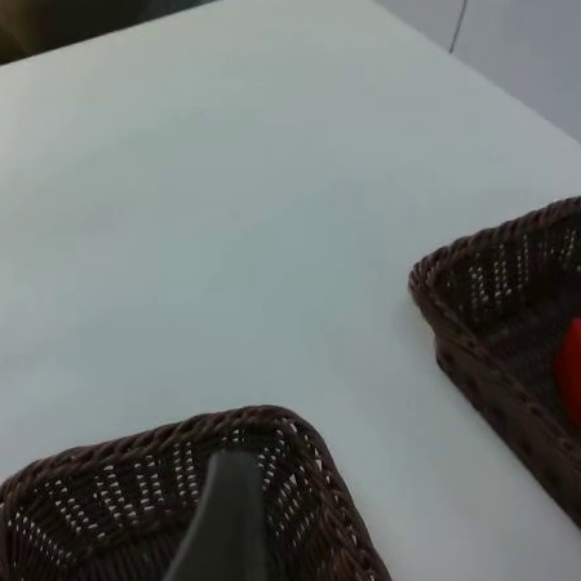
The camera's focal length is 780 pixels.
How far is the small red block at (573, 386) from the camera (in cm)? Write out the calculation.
Physical size ≈ 6.4 cm
Opposite edges: (573, 323), (573, 422)
Size in the image = 422 − 323 = 99 px
Distance from the camera = focal length × physical size ÷ size in the image = 780 × 6.4 ÷ 99 = 50.4 cm
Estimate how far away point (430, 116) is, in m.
0.756
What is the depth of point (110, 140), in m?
0.732
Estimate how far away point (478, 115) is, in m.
0.757
